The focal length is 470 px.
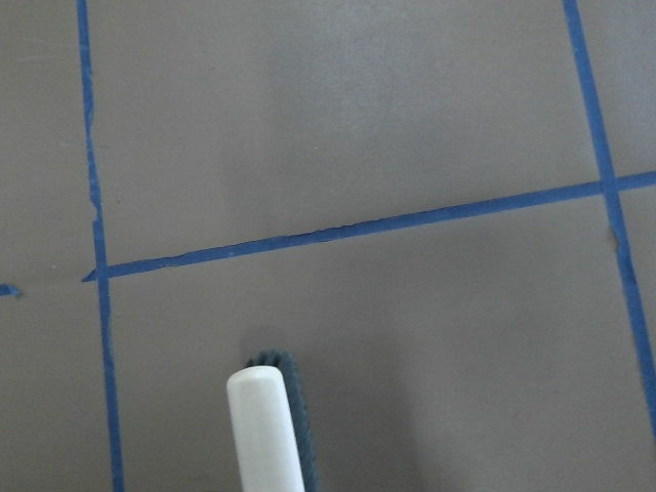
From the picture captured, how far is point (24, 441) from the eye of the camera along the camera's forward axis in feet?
1.296

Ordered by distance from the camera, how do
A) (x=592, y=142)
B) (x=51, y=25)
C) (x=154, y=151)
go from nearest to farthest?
(x=592, y=142) < (x=154, y=151) < (x=51, y=25)

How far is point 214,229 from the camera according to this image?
1.270ft

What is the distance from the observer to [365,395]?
0.357 metres

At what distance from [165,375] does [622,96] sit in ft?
1.348

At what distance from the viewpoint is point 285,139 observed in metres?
0.384

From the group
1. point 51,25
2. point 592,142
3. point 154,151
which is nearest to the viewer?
point 592,142

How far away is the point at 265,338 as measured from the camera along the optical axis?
372mm

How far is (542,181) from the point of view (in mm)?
352

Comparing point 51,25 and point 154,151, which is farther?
point 51,25

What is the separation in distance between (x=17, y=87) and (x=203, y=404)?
0.329 m

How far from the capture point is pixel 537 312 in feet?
1.129

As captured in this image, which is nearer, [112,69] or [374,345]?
[374,345]

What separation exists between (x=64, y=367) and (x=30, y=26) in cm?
30.9

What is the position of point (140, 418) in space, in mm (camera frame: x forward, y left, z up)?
(382, 152, -141)

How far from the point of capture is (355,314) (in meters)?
0.364

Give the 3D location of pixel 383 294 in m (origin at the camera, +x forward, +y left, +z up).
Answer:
(0.362, -0.042, -0.038)

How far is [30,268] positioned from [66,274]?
35 millimetres

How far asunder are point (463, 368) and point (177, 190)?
26.7cm

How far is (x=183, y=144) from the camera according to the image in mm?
398

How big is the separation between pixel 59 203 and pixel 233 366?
0.208 metres

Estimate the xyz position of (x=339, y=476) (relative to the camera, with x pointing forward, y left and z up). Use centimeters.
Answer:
(35.4, -0.8, -17.3)

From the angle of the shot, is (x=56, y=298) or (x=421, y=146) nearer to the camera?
(x=421, y=146)
